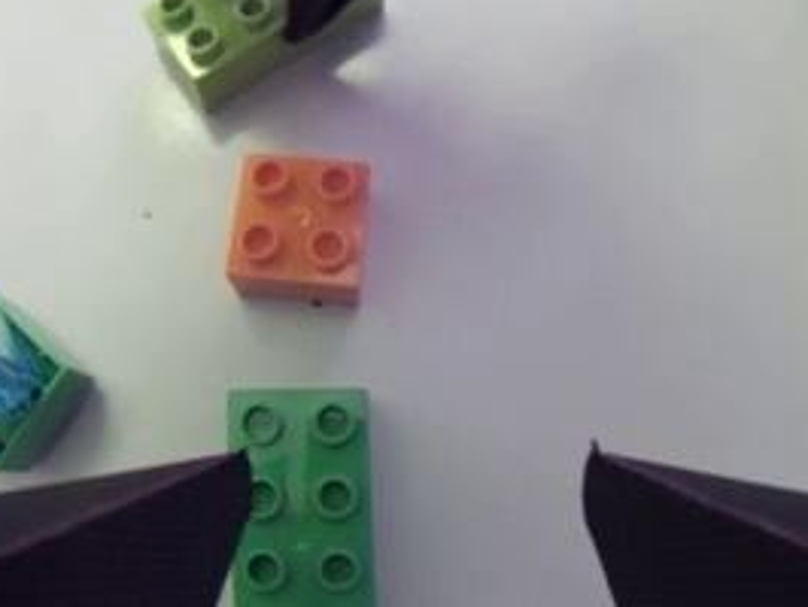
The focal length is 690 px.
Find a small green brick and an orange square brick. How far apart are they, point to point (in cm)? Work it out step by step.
Small green brick: pixel (305, 562), depth ≈ 13.7 cm
Orange square brick: pixel (305, 192), depth ≈ 16.0 cm
Gap across the image ≈ 8.1 cm
Depth gap = 16.0 - 13.7 = 2.3 cm
Straight-line distance = √(gap across the image² + depth gap²) = √(8.1² + 2.3²) = 8.4 cm
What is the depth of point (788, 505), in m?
0.070
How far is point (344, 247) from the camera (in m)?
0.154
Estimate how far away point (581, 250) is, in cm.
18.2
